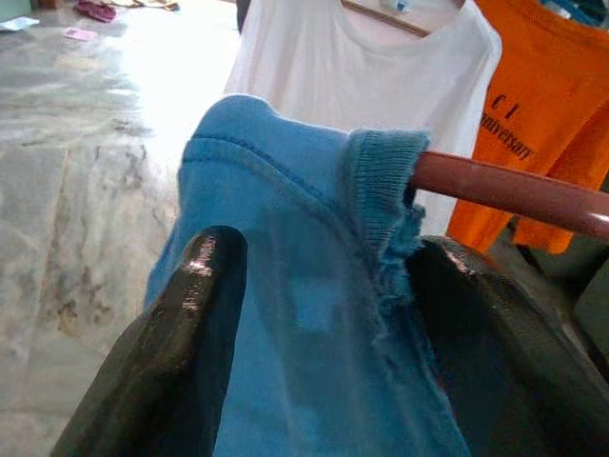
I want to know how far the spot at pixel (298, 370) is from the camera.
roughly 123 mm
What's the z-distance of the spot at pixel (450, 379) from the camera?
roughly 78 mm
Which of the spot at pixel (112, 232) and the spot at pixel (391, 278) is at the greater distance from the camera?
the spot at pixel (112, 232)
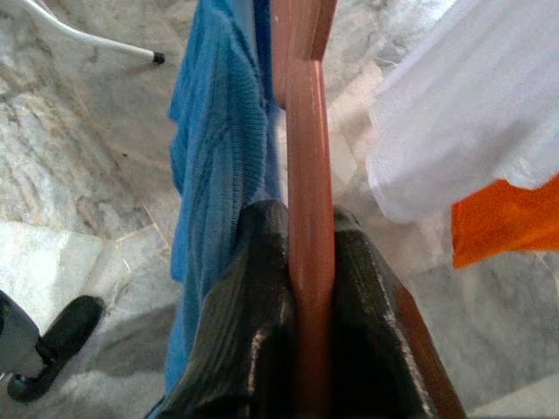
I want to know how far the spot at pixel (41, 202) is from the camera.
roughly 756 mm
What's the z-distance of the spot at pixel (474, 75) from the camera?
roughly 644 mm
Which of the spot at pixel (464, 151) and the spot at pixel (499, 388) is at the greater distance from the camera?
the spot at pixel (499, 388)
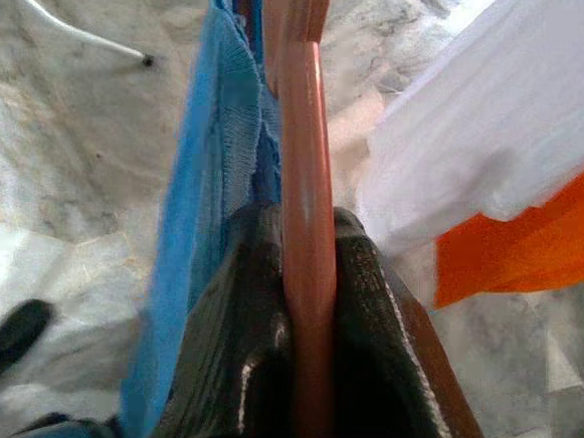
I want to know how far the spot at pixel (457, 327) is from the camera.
roughly 947 mm
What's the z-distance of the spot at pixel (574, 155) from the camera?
roughly 525 mm
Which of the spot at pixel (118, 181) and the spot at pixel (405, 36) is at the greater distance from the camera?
the spot at pixel (405, 36)
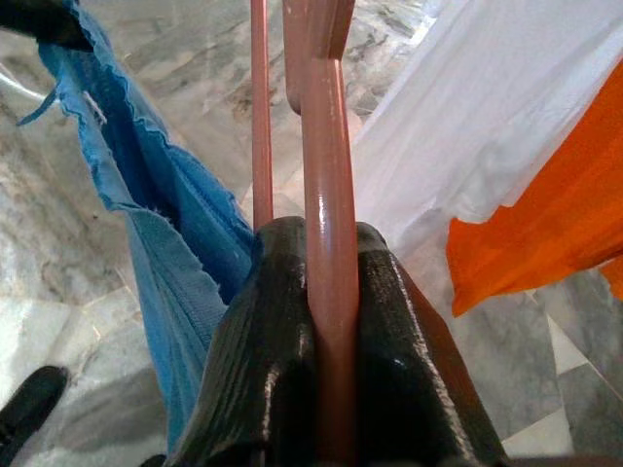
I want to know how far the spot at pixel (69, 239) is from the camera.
roughly 859 mm
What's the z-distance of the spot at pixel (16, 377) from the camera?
roughly 717 mm
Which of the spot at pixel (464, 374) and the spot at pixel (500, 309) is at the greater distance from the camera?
the spot at pixel (500, 309)
